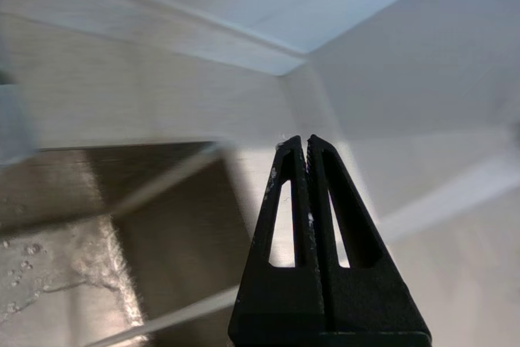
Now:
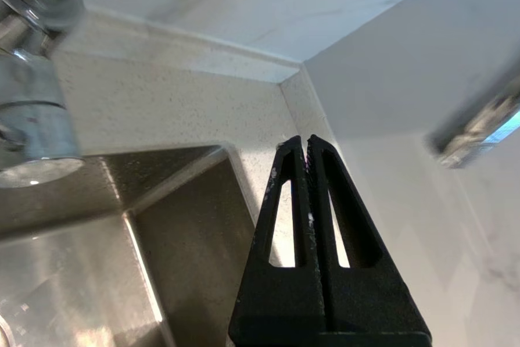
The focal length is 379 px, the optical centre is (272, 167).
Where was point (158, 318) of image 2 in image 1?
[141, 338]
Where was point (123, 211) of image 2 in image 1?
[101, 216]
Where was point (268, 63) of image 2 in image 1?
[269, 51]
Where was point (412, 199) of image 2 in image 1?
[428, 207]
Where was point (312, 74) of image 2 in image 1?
[318, 66]
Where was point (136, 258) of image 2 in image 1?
[116, 269]
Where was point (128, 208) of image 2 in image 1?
[106, 213]
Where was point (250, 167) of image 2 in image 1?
[248, 168]
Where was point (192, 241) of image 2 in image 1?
[180, 251]
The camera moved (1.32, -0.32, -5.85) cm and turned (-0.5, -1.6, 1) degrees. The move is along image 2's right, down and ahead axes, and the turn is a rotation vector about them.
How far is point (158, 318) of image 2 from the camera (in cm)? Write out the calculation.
In image 1: (141, 338)
Lens distortion: small
With the camera's turn undone = (141, 338) rotated by (0.5, 1.6, -1) degrees = (156, 335)
Parallax in y = 335 - 318 = 17 px
Pixels from centre = 335 - 167 = 168 px
Depth = (focal length · move down - pixels from centre · move ahead) / parallax = (379 · (-0.32) - 168 · (-5.85)) / 17 = (-121.28 - (-982.8)) / 17 = 861.52 / 17 = 50.7 cm
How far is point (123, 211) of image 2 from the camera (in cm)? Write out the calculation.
In image 1: (101, 216)
Lens distortion: small
With the camera's turn undone = (101, 216) rotated by (0.5, 1.6, -1) degrees = (115, 215)
Parallax in x = 115 - 123 = -8 px, too small to triangulate
Depth by eye ≈ 51.9 cm
